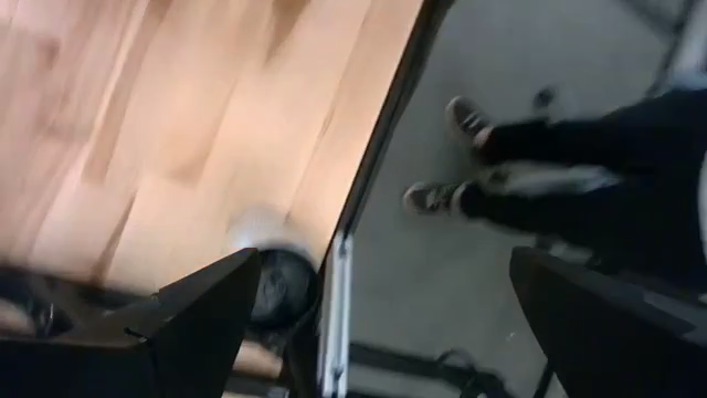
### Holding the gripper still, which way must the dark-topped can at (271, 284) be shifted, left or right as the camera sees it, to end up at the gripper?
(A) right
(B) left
A

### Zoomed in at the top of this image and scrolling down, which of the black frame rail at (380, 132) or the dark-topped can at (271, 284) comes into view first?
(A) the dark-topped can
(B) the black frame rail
B

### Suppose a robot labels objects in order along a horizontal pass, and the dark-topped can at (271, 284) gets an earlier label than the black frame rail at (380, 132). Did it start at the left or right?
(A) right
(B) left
B

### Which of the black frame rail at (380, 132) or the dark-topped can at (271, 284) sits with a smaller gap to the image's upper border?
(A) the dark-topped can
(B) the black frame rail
B

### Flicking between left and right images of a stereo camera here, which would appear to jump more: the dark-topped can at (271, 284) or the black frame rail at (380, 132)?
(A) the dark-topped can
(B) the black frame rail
A

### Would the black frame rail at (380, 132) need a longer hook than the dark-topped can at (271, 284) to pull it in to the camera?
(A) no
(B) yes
B

